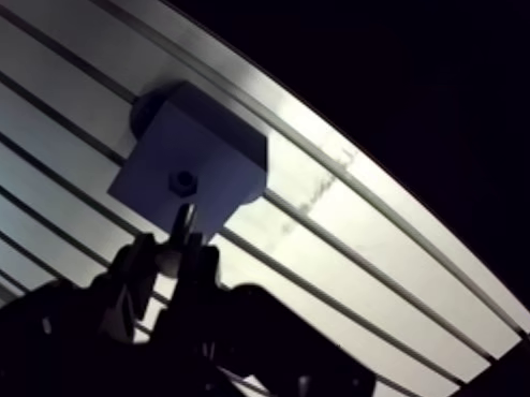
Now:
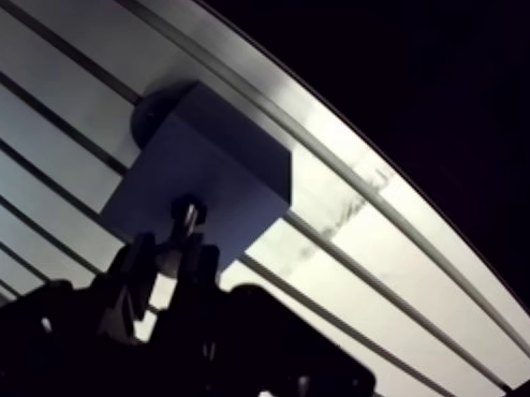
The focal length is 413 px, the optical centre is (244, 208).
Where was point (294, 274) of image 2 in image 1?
[277, 249]
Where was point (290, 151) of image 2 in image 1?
[266, 137]
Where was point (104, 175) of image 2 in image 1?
[105, 166]
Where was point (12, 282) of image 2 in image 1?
[20, 278]
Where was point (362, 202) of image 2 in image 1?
[332, 179]
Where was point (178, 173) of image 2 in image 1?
[172, 150]
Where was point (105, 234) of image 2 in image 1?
[109, 224]
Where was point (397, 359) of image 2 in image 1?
[381, 332]
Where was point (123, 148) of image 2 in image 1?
[122, 142]
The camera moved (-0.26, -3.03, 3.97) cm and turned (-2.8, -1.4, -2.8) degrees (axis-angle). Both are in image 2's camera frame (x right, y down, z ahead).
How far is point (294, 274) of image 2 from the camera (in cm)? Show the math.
In image 1: (277, 249)
Lens distortion: small
Corrected for the turn = (277, 249) rotated by (2.8, 1.4, 2.8) degrees = (285, 231)
Parallax in y = 231 - 274 = -43 px
Pixels from centre = 231 - 208 = 23 px
Depth = (focal length × move down - pixels from centre × move ahead) / parallax = (413 × (-3.03) - 23 × 3.97) / (-43) = (-1251.39 - 91.31) / (-43) = -1342.7 / (-43) = 31.2 cm
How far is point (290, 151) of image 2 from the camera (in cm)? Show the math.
In image 1: (266, 137)
Lens distortion: small
Corrected for the turn = (266, 137) rotated by (2.8, 1.4, 2.8) degrees = (280, 117)
Parallax in y = 117 - 151 = -34 px
Pixels from centre = 117 - 208 = -91 px
Depth = (focal length × move down - pixels from centre × move ahead) / parallax = (413 × (-3.03) - (-91) × 3.97) / (-34) = (-1251.39 - (-361.27)) / (-34) = -890.12 / (-34) = 26.2 cm
